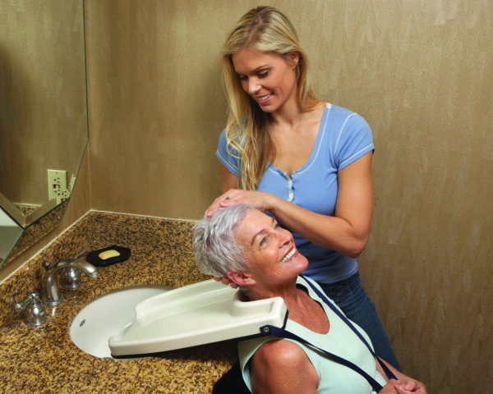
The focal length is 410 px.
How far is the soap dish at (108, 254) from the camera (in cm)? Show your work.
Endpoints: (86, 261), (130, 249)
Real size ≈ 19.7 cm
Size in the image = √((130 - 86)² + (261 - 249)²) = 46 px
Distance = focal length × real size / size in the image = 410 × 19.7 / 46 = 175.6 cm
